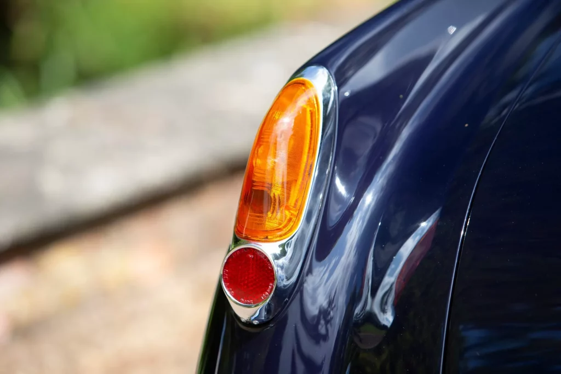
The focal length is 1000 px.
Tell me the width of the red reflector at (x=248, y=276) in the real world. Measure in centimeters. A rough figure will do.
About 5 cm across.
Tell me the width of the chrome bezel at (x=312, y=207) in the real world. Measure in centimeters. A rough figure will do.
About 7 cm across.
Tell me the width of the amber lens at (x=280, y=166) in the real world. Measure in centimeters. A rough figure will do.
About 5 cm across.
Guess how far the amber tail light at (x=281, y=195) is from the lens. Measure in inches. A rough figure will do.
The camera is 32 in from the amber tail light at (x=281, y=195).
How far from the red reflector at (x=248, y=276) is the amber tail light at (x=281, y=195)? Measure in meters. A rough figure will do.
Best guess: 0.07 m.
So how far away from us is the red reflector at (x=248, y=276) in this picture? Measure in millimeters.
Looks like 816 mm.
